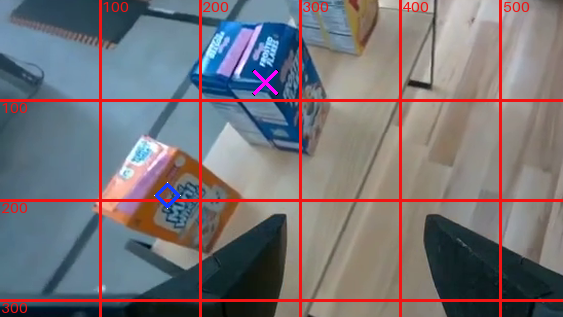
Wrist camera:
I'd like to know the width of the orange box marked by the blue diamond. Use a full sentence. The estimated width of the orange box marked by the blue diamond is 7.1 centimeters.
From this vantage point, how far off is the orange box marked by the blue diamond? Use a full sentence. The orange box marked by the blue diamond is at a depth of 27.3 centimeters.
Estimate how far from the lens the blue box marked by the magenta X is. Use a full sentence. Looking through the camera, the blue box marked by the magenta X is about 27.0 centimeters away.
